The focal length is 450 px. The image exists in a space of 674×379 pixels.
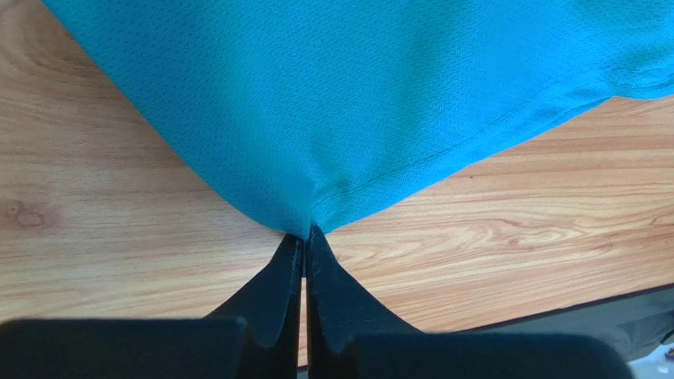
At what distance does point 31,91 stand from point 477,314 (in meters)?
0.23

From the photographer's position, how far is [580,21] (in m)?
0.13

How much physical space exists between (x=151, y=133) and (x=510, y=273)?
0.19 meters

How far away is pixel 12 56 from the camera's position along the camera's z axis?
84 millimetres

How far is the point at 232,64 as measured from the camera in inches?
3.88

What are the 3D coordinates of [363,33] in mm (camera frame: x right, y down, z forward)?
(6, -37, 108)

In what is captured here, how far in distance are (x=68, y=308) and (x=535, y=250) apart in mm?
196

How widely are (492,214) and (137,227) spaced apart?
133 millimetres

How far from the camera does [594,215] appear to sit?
0.22 metres

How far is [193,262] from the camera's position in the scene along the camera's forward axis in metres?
0.14

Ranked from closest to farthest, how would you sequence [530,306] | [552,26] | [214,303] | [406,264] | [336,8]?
[336,8] < [552,26] < [214,303] < [406,264] < [530,306]

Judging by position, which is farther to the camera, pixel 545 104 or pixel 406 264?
pixel 406 264

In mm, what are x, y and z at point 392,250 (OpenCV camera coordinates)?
(21, 23, 179)

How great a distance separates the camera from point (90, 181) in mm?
110

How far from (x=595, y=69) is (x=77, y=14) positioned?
5.55 inches

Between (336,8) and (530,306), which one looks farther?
(530,306)

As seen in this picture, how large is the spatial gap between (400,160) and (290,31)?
55 mm

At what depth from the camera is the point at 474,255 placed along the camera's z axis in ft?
0.67

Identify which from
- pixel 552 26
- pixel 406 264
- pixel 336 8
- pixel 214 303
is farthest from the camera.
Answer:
pixel 406 264

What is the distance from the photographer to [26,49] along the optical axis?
0.08 m

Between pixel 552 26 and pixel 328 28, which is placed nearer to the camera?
pixel 328 28

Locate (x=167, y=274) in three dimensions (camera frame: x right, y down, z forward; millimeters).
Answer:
(-55, 27, 143)

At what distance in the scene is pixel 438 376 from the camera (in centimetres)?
3.2
